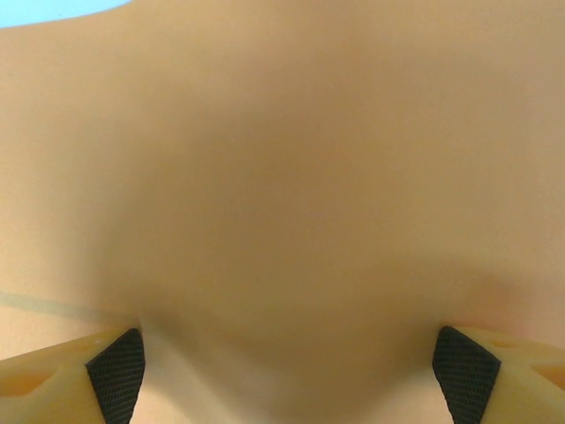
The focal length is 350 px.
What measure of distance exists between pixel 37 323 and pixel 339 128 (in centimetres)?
9.4

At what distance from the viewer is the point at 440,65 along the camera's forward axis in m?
0.08

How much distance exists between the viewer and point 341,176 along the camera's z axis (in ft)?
0.27

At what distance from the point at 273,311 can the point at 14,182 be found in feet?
0.24

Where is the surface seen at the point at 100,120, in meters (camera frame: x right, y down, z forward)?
(-0.043, -0.022, 0.081)

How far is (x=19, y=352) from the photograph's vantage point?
0.10 m

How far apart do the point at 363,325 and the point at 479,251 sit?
34 mm

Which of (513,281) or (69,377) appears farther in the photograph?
(513,281)

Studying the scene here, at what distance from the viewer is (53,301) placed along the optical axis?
9.2 centimetres

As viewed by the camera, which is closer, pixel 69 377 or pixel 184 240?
pixel 69 377

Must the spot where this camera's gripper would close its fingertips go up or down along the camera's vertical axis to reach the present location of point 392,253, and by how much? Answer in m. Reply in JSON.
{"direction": "up", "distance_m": 0.025}

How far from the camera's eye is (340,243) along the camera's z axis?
0.281 feet

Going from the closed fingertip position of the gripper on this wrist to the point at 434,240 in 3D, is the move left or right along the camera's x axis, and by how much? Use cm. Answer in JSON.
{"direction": "right", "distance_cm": 3.5}

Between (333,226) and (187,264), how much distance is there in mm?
38

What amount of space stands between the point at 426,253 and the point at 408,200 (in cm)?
1.5

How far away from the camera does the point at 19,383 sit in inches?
2.74

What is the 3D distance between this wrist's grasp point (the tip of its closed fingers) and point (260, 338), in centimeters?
0.8

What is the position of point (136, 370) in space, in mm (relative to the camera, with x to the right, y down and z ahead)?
(-38, 40, 90)

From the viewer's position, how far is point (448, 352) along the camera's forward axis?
8.6 cm

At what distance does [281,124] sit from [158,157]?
3.0cm

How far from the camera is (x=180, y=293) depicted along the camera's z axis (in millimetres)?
90

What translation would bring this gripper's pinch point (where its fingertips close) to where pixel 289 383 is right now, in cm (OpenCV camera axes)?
(0.0, 1.1, 0.2)

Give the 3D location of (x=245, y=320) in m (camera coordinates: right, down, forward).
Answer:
(-0.009, 0.027, 0.091)

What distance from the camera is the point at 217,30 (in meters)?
0.08
